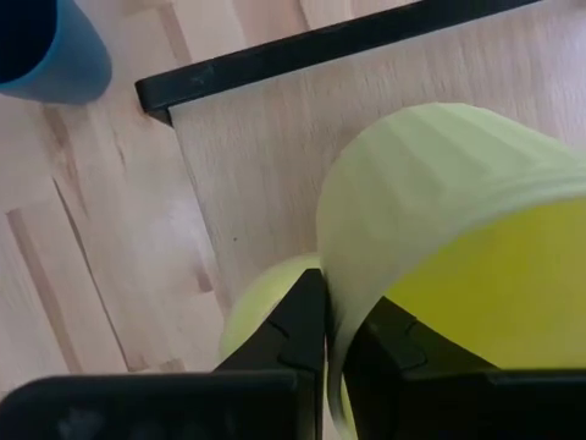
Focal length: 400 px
[request] So how far away from us is the surface at (x=14, y=203) in this picture?
[reply] 311 mm
[request] Depth of the surface at (x=537, y=67) from the viewer?
[reply] 176 mm
[request] Checking: how far is the surface at (x=537, y=67) from the surface at (x=9, y=69)?
[reply] 319 mm
[request] What depth would a depth sensor at the camera report for the surface at (x=111, y=69)?
[reply] 307 mm
